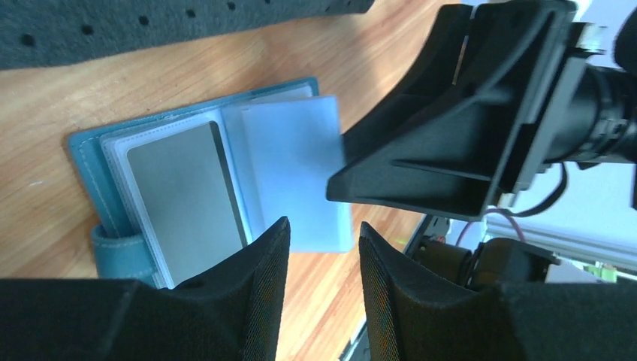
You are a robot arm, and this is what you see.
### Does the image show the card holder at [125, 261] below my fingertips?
yes

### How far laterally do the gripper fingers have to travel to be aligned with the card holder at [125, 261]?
left by 8.9 cm

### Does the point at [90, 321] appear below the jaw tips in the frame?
yes

